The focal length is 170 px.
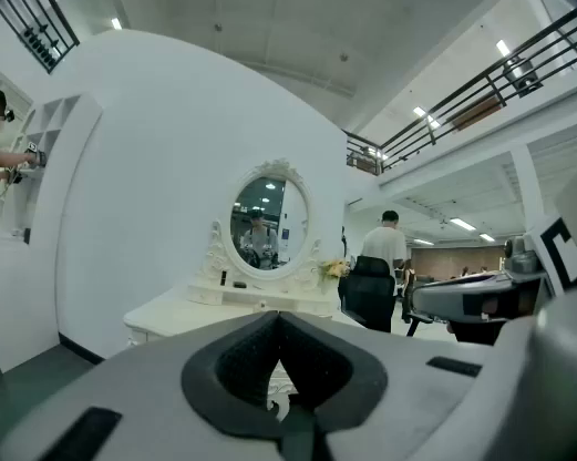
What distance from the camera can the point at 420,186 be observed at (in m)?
2.760

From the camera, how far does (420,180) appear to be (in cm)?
271.1

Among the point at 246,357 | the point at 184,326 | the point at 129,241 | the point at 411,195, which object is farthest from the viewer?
the point at 411,195

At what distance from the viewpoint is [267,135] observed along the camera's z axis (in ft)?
3.276

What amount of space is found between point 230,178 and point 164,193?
1.308ft

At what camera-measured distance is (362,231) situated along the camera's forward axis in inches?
166.90

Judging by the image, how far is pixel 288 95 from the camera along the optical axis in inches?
43.54

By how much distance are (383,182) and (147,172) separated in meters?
4.089

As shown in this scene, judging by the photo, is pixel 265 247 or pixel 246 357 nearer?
pixel 246 357

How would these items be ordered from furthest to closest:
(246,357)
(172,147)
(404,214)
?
(404,214), (172,147), (246,357)

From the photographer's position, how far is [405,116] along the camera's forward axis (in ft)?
11.969

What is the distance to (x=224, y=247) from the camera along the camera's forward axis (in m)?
0.844

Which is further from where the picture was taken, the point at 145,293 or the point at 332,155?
the point at 332,155

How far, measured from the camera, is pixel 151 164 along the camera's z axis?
793mm

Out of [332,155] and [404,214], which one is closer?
[332,155]

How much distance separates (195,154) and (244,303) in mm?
903

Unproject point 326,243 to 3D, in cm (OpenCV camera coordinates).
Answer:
(23.4, 7.9, 102.5)

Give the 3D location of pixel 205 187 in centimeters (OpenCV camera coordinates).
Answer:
(-46.8, -24.3, 86.6)

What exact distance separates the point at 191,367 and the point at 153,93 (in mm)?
1655

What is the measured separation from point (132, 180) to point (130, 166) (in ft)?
0.329

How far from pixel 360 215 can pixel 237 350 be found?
4683 mm

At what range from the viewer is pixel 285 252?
97.7 cm

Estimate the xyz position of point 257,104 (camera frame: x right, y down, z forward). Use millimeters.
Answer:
(-211, -898, 1013)
